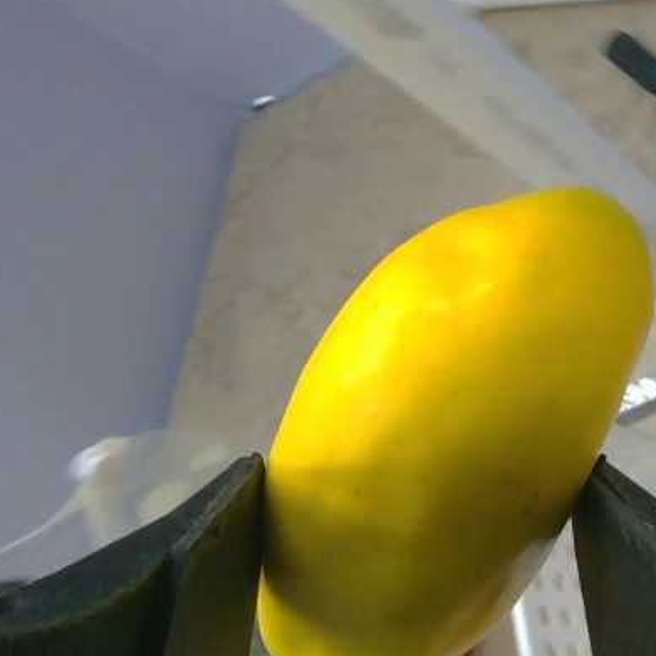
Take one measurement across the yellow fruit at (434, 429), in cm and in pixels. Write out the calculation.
Actual span ≈ 5.1 cm
Opposite edges: (308, 364), (573, 501)
Apparent span = √((573 - 308)² + (501 - 364)²) = 298 px
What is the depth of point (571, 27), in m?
0.51
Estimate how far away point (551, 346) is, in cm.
11.1
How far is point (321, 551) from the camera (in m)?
0.12
